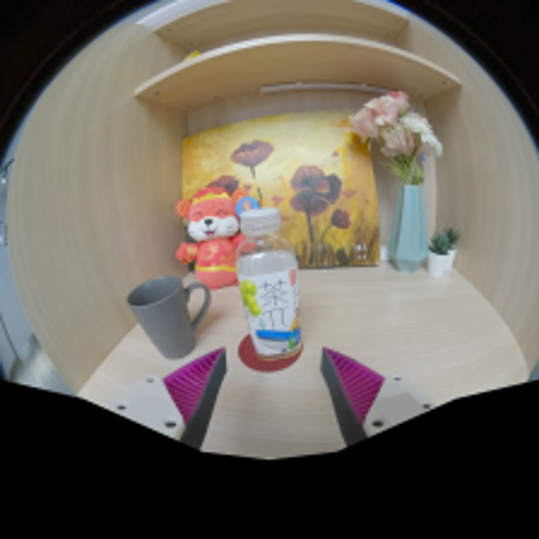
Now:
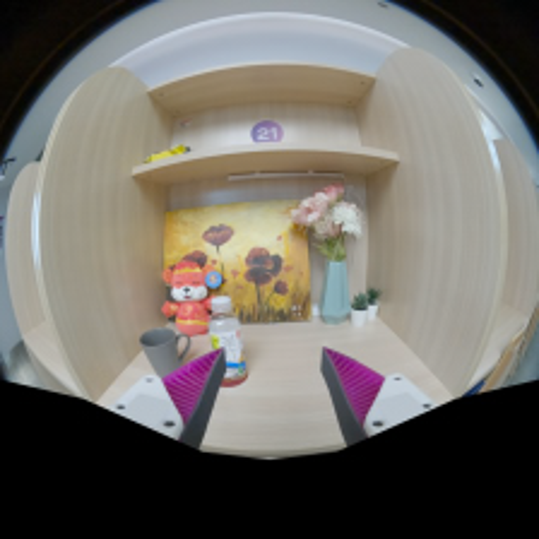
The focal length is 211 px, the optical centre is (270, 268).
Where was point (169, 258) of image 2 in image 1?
[188, 189]
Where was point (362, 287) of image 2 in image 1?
[433, 229]
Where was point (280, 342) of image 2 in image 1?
[344, 295]
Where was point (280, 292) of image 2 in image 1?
[340, 225]
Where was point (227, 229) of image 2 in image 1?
[264, 146]
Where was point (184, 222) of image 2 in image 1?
[206, 145]
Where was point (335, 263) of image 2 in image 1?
[411, 187]
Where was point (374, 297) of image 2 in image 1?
[452, 240]
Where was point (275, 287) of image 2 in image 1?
[333, 218]
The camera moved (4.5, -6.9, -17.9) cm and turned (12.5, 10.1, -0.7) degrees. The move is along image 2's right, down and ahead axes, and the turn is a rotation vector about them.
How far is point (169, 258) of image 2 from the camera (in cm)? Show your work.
Match in image 1: (188, 189)
Lens distortion: too large to triangulate
Estimated depth: about 68.8 cm
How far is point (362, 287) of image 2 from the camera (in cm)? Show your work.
Match in image 1: (433, 229)
Lens distortion: too large to triangulate
Estimated depth: about 77.1 cm
